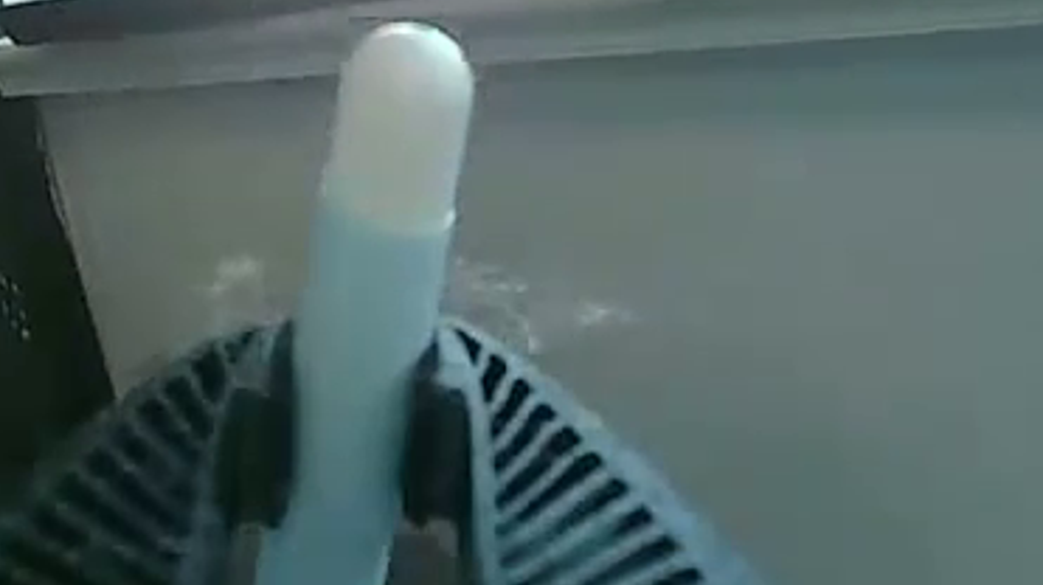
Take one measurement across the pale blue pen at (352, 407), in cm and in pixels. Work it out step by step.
Physical span ≈ 1.1 cm
Endpoints: (292, 396), (406, 417)
Span in pixels = √((406 - 292)² + (417 - 396)²) = 116 px
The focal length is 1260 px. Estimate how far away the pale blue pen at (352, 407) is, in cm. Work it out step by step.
Distance from the camera = focal length · physical span / span in pixels = 1260 · 1.1 / 116 = 11.9 cm
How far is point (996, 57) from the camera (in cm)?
40.2
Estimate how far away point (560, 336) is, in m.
0.547
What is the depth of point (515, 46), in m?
0.510
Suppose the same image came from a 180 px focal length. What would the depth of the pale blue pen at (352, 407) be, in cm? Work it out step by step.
Distance from the camera = focal length · physical span / span in pixels = 180 · 1.1 / 116 = 1.7 cm
